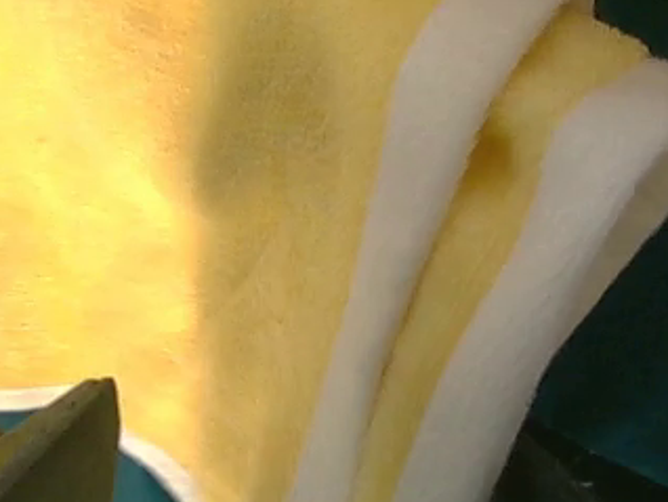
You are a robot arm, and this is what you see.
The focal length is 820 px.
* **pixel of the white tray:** No white tray in this image.
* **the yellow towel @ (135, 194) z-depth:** 7.4 in.
